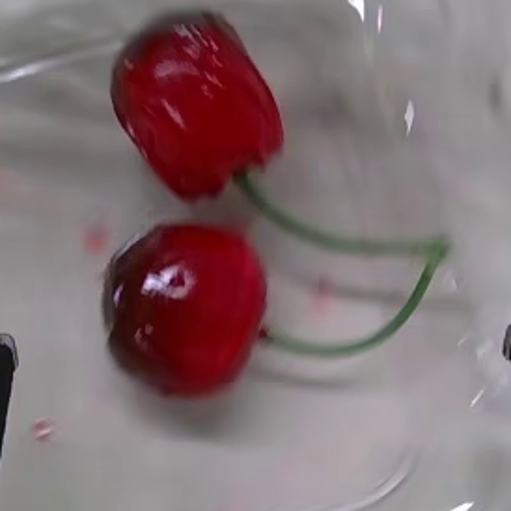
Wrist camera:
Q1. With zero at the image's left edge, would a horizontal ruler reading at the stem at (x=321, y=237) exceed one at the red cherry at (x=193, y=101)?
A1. yes

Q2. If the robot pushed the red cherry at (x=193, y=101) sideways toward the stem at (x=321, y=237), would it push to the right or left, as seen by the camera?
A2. right

